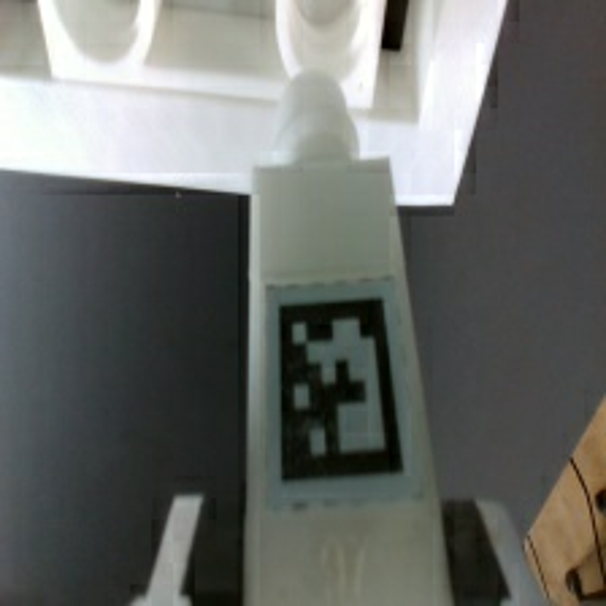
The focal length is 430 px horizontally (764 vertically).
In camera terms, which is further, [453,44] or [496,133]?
[496,133]

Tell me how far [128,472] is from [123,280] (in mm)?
92

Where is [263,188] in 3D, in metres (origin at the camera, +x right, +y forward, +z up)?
(-0.009, 0.085, 0.012)

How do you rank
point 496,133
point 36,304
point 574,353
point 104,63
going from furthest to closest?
point 574,353 → point 36,304 → point 496,133 → point 104,63

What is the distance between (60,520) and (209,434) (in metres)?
0.11

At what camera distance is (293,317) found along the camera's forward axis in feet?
0.25

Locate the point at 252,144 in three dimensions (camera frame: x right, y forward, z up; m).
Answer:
(-0.018, 0.142, 0.029)

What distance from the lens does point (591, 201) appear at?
0.658 feet

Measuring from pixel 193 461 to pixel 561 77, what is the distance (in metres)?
0.22

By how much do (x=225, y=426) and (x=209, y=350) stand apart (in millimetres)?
38

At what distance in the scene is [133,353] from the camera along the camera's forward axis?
8.73 inches

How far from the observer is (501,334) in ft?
0.77

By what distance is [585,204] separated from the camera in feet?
0.66

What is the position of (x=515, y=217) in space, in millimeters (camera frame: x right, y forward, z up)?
(98, 201, 21)

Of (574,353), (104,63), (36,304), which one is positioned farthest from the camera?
(574,353)

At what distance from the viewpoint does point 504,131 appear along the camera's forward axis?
0.18 metres

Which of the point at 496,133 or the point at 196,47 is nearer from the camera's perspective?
the point at 196,47

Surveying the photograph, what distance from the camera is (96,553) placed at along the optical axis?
0.30 meters

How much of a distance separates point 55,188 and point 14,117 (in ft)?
0.16

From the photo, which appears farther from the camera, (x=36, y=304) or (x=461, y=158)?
(x=36, y=304)

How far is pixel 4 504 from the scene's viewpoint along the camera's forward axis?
267mm

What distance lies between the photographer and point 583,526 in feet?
5.87

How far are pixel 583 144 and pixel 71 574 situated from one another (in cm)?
34.8
